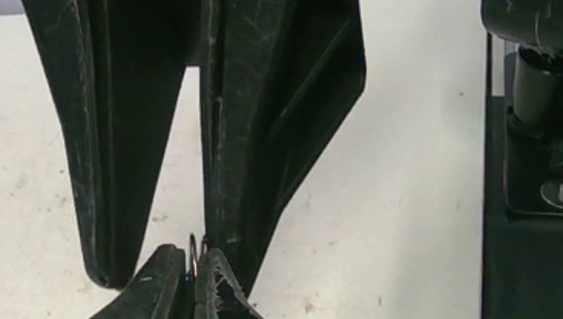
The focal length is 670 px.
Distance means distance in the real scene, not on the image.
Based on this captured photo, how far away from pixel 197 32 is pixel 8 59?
2.075 feet

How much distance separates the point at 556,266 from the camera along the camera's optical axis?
410mm

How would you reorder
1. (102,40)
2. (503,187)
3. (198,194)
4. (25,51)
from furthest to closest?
(25,51) > (198,194) > (503,187) > (102,40)

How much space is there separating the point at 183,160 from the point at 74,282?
143 millimetres

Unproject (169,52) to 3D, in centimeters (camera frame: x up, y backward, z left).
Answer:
(3.0, -18.9, 3.2)

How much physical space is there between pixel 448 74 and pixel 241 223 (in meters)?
0.472

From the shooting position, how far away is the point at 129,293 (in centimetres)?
10.7

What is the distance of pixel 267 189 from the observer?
0.163 metres

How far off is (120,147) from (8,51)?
0.681 meters

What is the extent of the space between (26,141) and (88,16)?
492 millimetres

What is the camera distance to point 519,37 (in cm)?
43.3

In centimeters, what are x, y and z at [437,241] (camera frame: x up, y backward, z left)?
(-5.3, -43.7, -9.9)

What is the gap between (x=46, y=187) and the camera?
1.770 ft

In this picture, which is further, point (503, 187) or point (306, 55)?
point (503, 187)

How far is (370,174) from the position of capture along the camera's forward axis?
0.499 m

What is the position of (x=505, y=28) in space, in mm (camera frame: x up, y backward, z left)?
(82, -435, -139)

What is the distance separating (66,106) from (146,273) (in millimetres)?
55

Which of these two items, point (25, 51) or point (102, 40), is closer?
point (102, 40)

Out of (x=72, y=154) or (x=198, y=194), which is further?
(x=198, y=194)

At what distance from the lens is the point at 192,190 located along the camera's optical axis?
51.0cm

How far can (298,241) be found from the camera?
1.488 ft

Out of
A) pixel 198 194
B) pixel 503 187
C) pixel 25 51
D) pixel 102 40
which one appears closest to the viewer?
pixel 102 40

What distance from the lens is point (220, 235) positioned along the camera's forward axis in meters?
0.151
